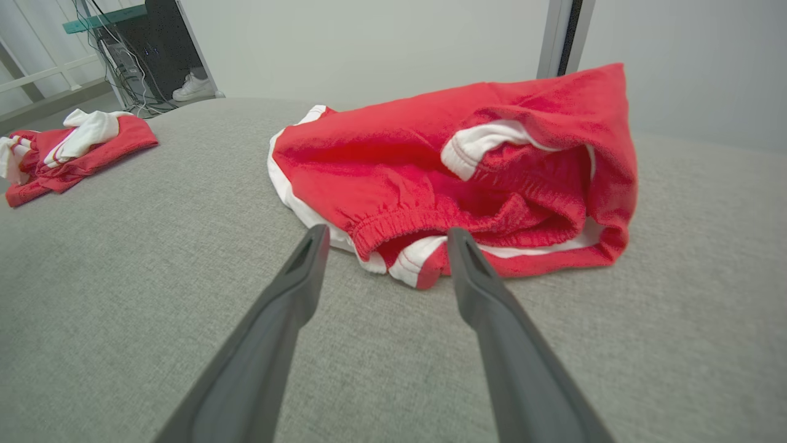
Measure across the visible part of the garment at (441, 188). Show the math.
True span: about 19.9 cm
Edges: (291, 209), (636, 161)
Span in the image = sqrt((636 - 291)^2 + (209 - 161)^2) = 348 px
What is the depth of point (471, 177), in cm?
15.6
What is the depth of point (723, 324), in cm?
13.2
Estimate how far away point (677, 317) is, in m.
0.138
